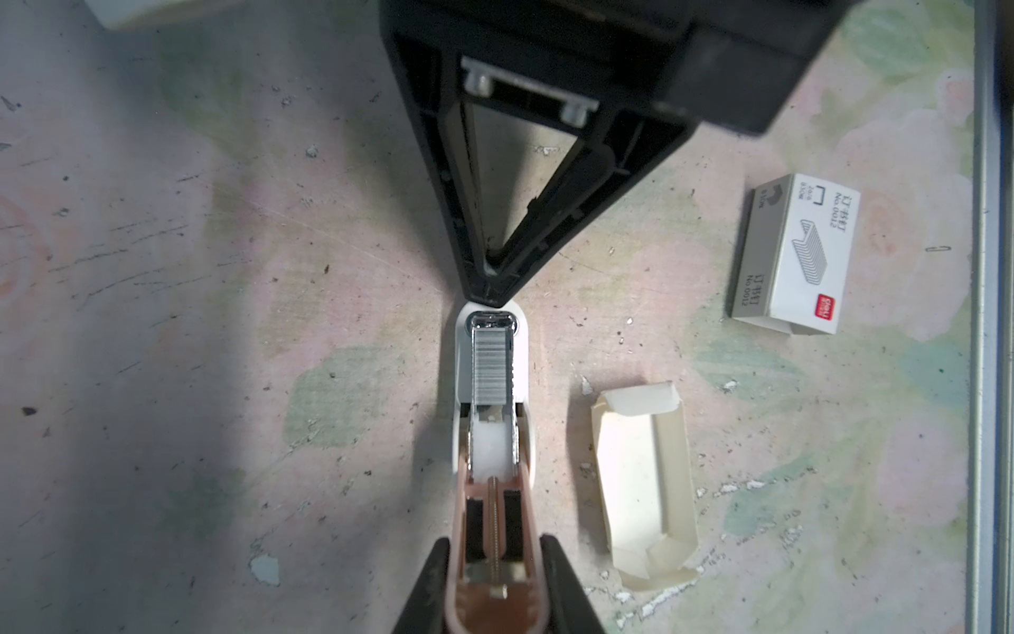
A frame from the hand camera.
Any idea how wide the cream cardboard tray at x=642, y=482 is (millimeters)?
About 35 millimeters, judging by the image.
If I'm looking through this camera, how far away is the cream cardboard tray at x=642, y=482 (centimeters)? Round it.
Estimated at 15 centimeters.
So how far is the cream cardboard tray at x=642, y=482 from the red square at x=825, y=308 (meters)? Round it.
~0.10 meters
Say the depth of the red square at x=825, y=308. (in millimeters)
That's 139 millimeters.
